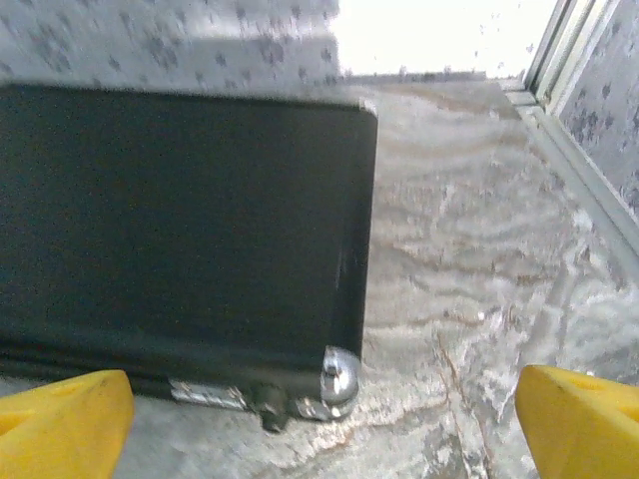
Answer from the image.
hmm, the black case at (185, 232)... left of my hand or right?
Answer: left
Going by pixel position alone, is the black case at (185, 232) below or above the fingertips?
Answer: above
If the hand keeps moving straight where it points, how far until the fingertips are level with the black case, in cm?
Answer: 10.0
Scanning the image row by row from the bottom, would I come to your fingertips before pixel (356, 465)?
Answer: no
